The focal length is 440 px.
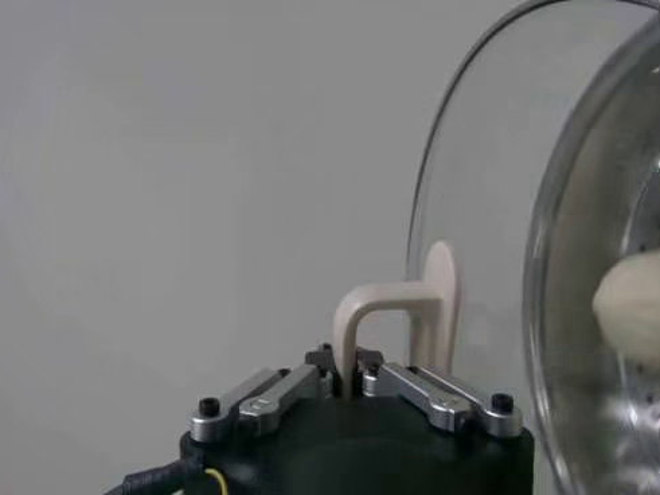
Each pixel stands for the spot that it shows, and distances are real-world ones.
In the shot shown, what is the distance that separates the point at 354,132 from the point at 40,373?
49.8cm

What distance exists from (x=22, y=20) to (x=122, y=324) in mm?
398

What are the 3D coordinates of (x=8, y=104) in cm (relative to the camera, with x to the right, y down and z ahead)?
(-40.6, -18.1, 54.4)

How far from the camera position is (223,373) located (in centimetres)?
53.6

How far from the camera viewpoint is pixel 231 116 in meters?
0.531

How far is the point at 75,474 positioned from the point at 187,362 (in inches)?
8.20

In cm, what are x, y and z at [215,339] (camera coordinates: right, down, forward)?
(-14.0, 11.3, 53.8)

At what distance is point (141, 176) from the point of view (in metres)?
0.540

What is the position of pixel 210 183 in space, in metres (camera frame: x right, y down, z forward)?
(-0.146, -0.078, 0.537)

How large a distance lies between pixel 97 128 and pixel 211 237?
7.77 inches

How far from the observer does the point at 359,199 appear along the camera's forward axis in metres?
0.528

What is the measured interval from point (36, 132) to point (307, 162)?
0.345m

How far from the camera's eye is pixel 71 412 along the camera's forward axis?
1.806ft

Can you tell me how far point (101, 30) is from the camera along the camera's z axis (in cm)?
53.5

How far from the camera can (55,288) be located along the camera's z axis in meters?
0.549

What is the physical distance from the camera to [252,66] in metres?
0.526

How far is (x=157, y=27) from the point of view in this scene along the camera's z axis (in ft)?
1.744

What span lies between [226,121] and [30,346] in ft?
1.249
